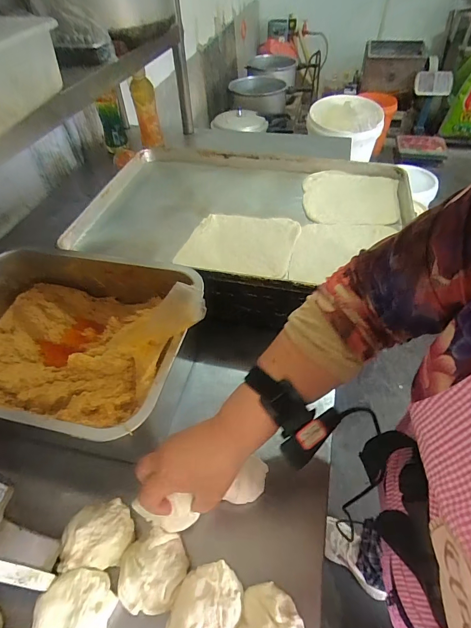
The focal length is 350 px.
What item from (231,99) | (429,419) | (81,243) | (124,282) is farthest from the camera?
(231,99)

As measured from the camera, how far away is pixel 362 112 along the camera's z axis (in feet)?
4.612

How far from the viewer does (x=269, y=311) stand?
1.930 feet

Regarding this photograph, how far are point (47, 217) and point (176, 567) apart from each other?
82.2 centimetres

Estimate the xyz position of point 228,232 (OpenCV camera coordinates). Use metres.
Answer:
(-0.013, -0.151, 0.652)

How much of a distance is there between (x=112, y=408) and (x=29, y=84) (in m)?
0.459

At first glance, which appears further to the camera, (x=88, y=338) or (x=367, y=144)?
(x=367, y=144)

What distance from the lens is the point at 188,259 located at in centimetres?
57.1

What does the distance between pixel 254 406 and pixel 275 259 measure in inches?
12.03

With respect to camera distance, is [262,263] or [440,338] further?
[262,263]

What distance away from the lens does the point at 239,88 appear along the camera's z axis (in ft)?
6.703

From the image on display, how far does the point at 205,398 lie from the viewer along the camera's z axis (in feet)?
1.778

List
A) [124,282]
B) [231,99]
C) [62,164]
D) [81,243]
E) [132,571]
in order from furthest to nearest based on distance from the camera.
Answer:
[231,99] > [62,164] > [81,243] > [124,282] > [132,571]

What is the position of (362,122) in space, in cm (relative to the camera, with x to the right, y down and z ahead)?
(51.2, -77.4, 141.4)

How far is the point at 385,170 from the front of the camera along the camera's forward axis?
76.1cm

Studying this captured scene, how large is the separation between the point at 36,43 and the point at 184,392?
523 millimetres

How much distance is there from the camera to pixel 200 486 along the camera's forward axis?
0.358m

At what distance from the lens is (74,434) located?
36.0 cm

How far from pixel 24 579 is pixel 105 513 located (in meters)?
0.089

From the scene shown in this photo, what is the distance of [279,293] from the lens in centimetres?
54.4

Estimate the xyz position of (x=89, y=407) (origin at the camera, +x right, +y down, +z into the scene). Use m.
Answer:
(-0.164, 0.105, 0.402)

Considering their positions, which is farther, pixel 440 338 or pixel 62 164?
pixel 62 164

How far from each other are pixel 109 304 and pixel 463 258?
49.5 centimetres
